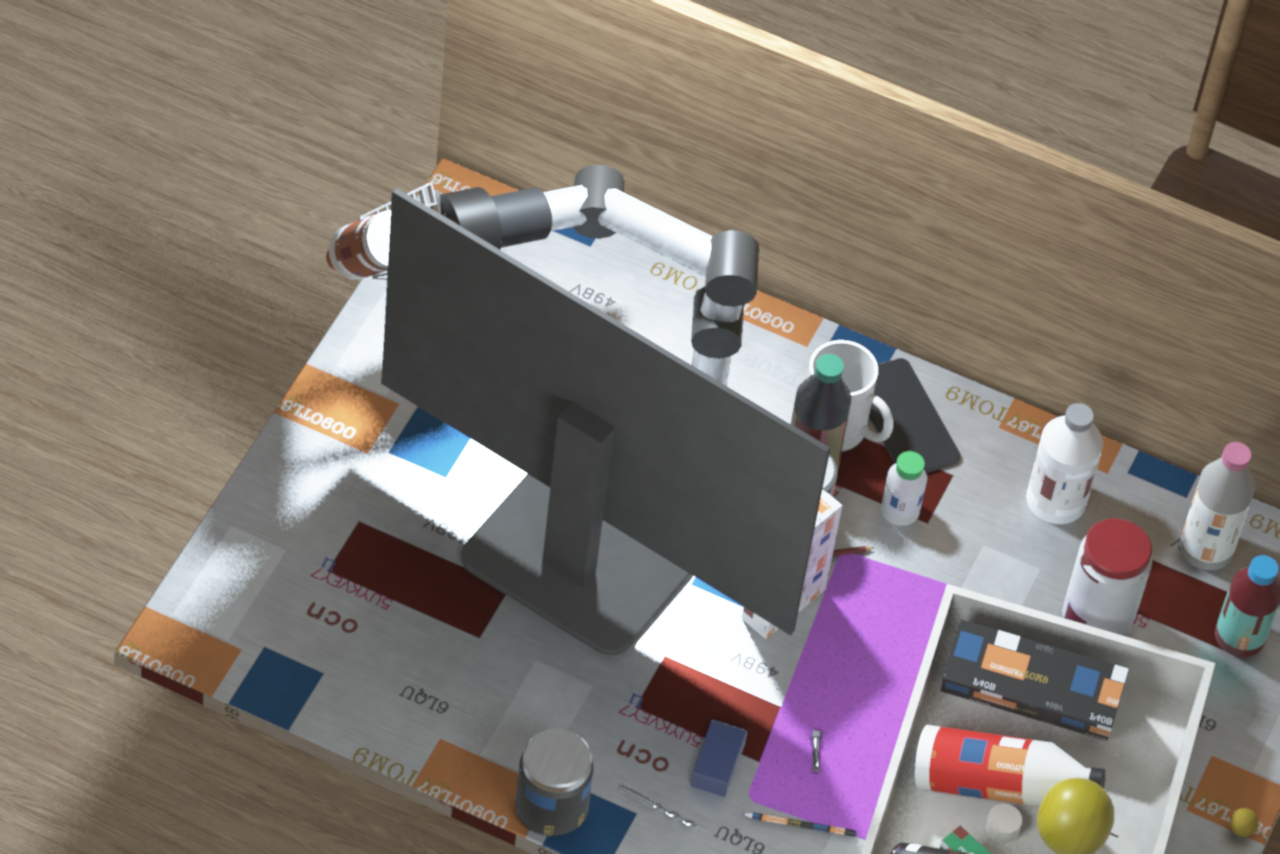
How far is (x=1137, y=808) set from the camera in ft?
15.461

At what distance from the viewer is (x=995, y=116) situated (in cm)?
649.1

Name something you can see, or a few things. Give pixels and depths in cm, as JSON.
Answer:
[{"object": "monitor", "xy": [594, 444], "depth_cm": 460.6}, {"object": "jar", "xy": [1109, 576], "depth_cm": 472.8}]

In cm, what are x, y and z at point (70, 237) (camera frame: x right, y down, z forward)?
(-80.4, -26.8, 622.1)

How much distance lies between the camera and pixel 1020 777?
4.624m

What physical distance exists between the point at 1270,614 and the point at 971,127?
0.621 m

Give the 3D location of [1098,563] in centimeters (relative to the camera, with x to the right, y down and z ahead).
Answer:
(49.2, 14.6, 472.5)

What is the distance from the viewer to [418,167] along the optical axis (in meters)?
6.346

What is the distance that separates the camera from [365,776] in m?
4.689

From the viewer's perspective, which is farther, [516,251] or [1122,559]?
[516,251]

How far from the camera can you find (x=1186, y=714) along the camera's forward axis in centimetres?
478.8

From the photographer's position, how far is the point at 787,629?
467.7cm

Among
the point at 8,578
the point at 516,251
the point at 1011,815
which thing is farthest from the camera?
the point at 8,578

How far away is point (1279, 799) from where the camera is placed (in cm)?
473.9

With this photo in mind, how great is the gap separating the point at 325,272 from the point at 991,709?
174.8cm

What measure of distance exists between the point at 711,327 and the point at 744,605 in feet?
1.025

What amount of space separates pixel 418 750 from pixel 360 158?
1821 mm

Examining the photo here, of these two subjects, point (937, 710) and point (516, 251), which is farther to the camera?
point (516, 251)
